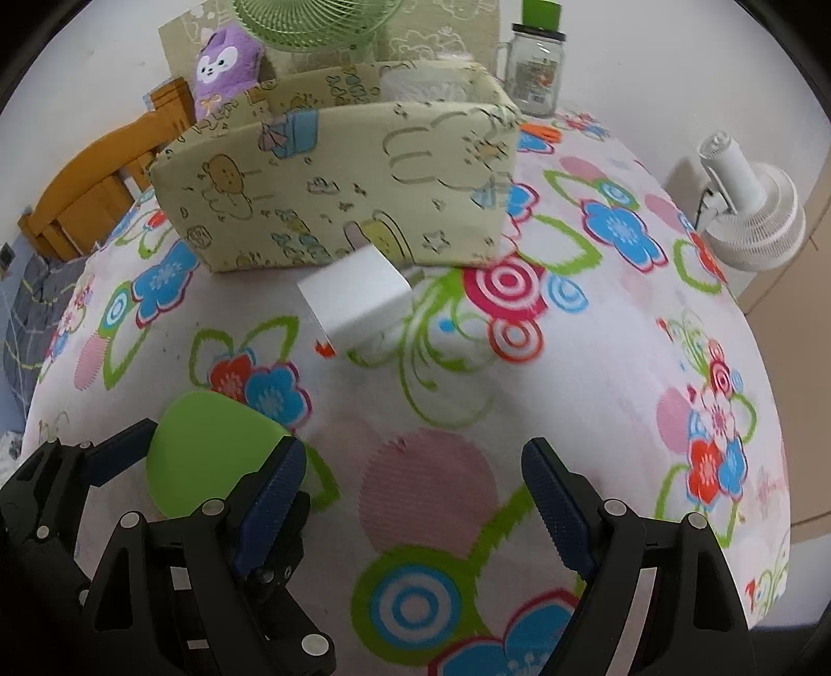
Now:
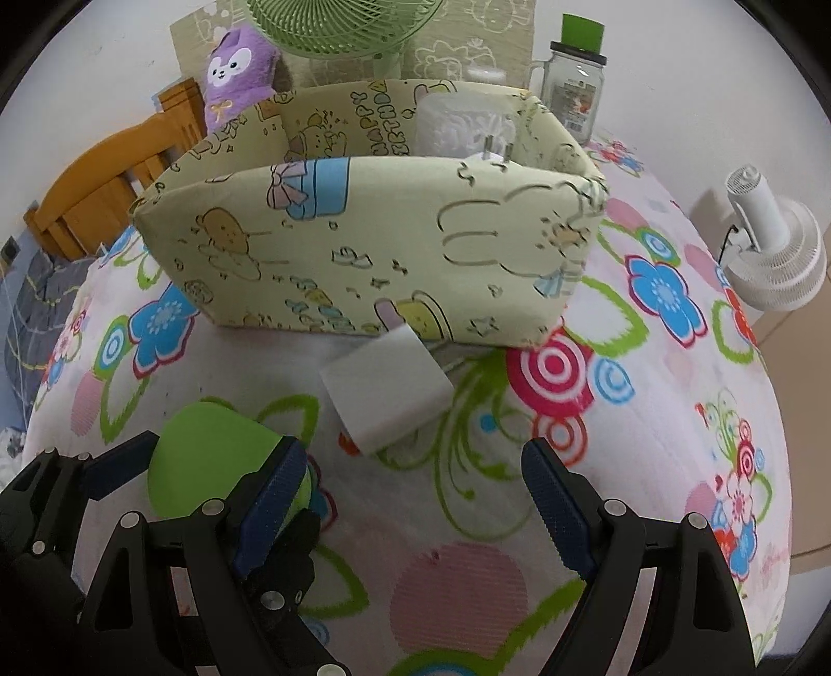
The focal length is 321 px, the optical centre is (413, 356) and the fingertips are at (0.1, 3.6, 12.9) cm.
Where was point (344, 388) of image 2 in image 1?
[319, 292]
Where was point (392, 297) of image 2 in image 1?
[357, 218]
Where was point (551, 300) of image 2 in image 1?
[489, 211]
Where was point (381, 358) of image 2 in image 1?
[350, 268]
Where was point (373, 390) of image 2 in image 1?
[343, 291]
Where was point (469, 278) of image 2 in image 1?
[416, 195]
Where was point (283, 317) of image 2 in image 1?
[270, 253]
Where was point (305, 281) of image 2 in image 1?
[287, 212]
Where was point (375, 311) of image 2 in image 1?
[344, 234]
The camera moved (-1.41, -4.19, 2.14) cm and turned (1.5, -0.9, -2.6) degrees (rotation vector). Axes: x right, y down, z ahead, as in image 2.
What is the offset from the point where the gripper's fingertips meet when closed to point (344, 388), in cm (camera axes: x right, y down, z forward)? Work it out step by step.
In image 1: (319, 292)
Lens distortion: small
Corrected for the turn = (319, 292) rotated by (-1.5, 0.9, 2.6) degrees = (328, 297)
Parallax in y = 297 - 388 = -91 px
Pixels from centre = 297 - 356 = -59 px
Depth = (focal length · move down - pixels from centre · move ahead) / parallax = (321 · (-4.19) - (-59) · 2.14) / (-91) = (-1344.99 - (-126.26)) / (-91) = -1218.73 / (-91) = 13.4 cm
Right of the camera = (x - centre x) · depth / focal length = (344 - 413) · 13.4 / 321 = -2.9 cm
Down from the camera = (y - centre y) · depth / focal length = (388 - 356) · 13.4 / 321 = 1.3 cm
Offset = (right, down, depth) - fingertips = (-2.9, 1.3, 13.4) - (0.1, 3.6, 12.9) = (-3.0, -2.3, 0.5) cm
Between the fingers? no
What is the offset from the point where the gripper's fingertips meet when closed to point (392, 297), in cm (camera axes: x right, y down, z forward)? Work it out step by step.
In image 1: (357, 218)
Lens distortion: too large to triangulate
Depth by eye ≈ 12.9 cm
Right of the camera = (x - centre x) · depth / focal length = (392 - 413) · 12.9 / 321 = -0.8 cm
Down from the camera = (y - centre y) · depth / focal length = (297 - 356) · 12.9 / 321 = -2.4 cm
Offset = (right, down, depth) - fingertips = (-0.8, -2.4, 12.9) - (0.1, 3.6, 12.9) = (-0.9, -6.0, 0.0) cm
Between the fingers? no
